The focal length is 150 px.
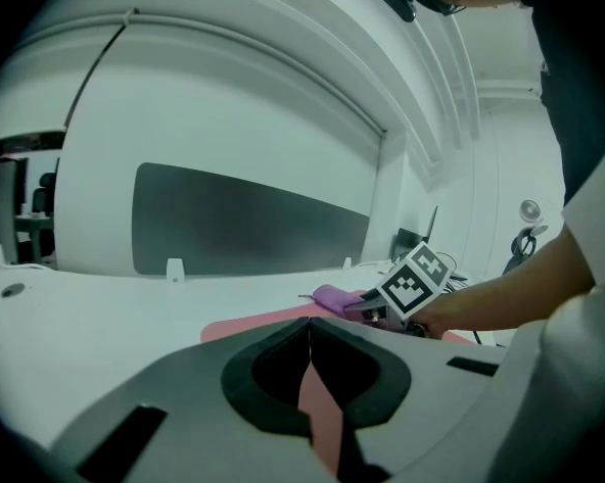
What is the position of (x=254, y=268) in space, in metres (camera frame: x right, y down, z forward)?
(-0.130, 0.073, 0.410)

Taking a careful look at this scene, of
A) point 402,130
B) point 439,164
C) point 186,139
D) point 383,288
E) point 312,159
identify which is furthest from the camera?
point 439,164

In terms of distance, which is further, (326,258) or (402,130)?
(402,130)

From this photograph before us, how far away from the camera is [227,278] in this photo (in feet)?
1.240

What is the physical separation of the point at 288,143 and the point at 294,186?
8.21 inches

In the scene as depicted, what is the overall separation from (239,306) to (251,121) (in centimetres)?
69.5

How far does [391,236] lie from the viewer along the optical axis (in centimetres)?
100.0

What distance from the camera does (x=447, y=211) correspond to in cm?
139.5

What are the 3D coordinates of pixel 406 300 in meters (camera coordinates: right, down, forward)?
(0.135, 0.077, 0.170)

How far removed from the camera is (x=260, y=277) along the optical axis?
1.402 ft

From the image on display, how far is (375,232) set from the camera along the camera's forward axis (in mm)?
1098

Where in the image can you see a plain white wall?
(225,105)

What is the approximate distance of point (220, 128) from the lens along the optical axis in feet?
1.587

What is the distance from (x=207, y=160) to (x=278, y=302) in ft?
1.841

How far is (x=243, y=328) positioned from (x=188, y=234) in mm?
230

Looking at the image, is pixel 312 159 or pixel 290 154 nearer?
pixel 290 154

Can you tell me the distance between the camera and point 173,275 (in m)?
0.284

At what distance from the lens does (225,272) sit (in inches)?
14.31
